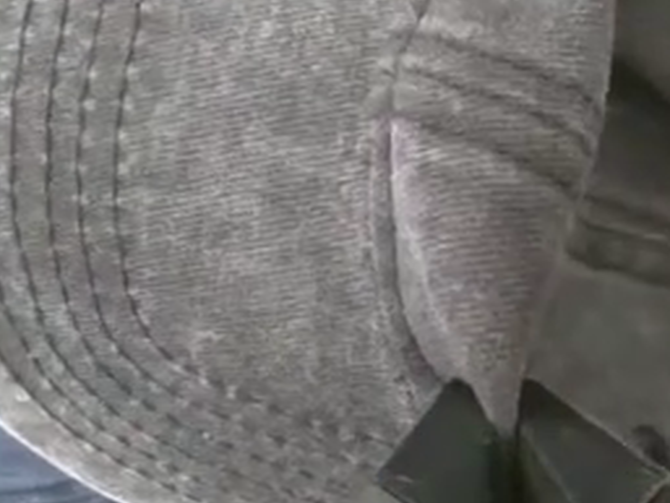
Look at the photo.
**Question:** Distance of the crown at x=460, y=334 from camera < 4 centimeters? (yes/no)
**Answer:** no

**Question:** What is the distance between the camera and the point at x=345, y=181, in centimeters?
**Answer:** Close to 11.0 centimeters.

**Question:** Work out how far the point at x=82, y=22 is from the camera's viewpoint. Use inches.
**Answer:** 4.8 inches.

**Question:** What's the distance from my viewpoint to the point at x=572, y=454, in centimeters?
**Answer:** That's 7.9 centimeters.

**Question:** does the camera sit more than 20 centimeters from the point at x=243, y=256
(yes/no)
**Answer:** no

